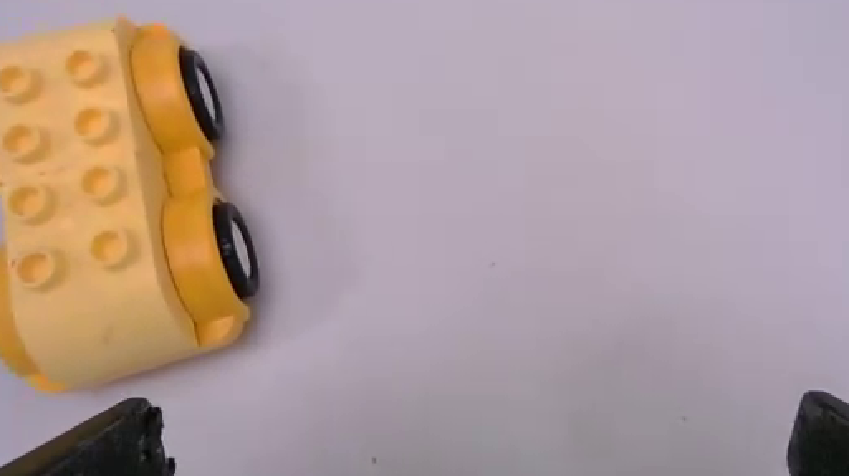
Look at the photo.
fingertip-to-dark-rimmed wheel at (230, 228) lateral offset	Left: 6 cm
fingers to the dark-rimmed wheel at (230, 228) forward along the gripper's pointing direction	7 cm
